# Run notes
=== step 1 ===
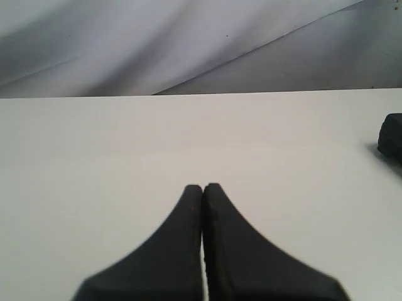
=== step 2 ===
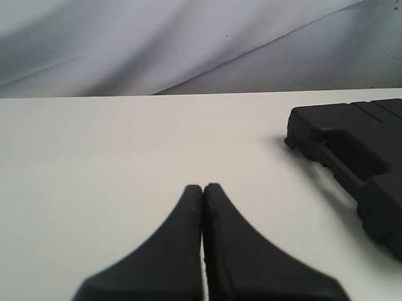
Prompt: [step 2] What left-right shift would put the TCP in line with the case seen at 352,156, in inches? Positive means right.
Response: +8.1

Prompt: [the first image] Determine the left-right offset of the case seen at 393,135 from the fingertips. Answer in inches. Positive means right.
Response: +10.8

